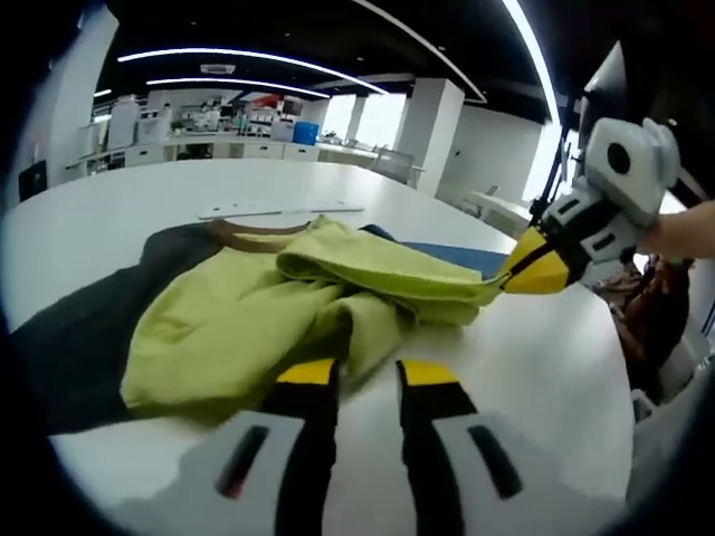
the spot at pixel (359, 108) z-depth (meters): 5.384
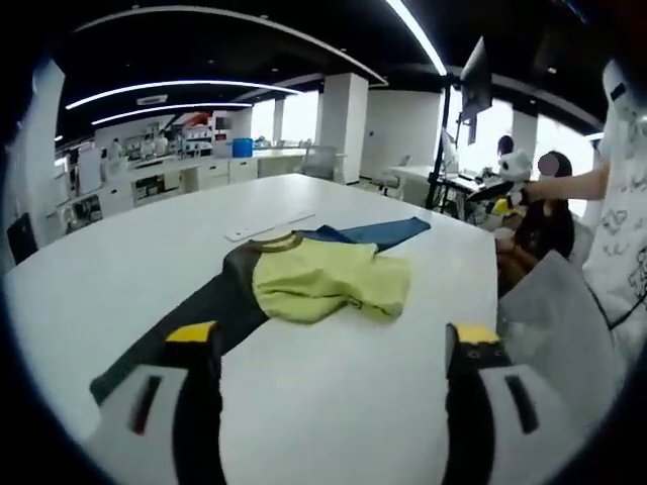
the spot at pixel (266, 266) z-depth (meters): 0.403
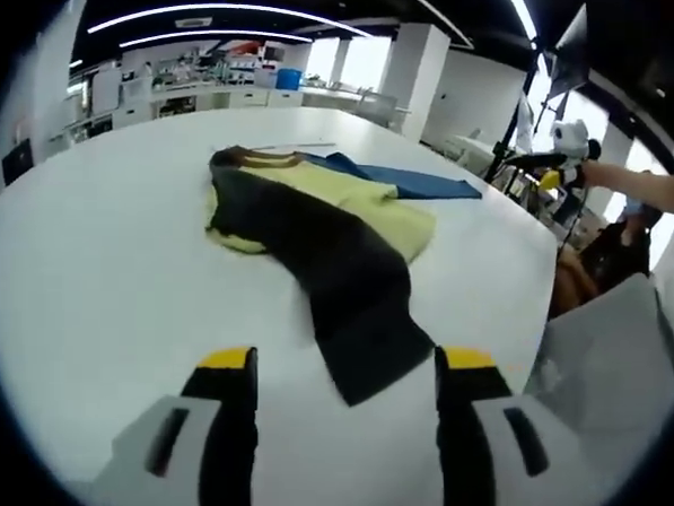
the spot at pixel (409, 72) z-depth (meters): 3.278
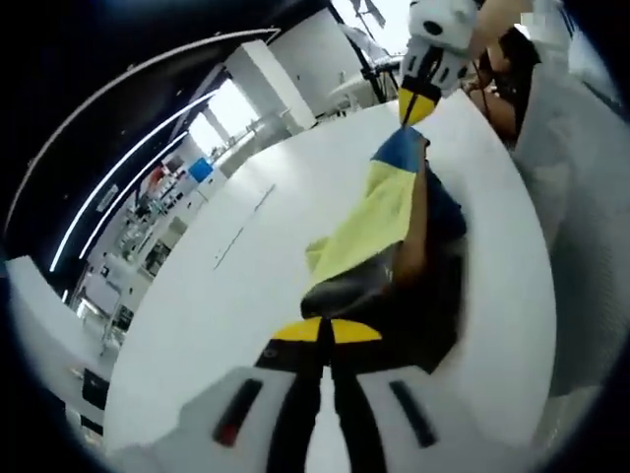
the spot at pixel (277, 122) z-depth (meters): 2.606
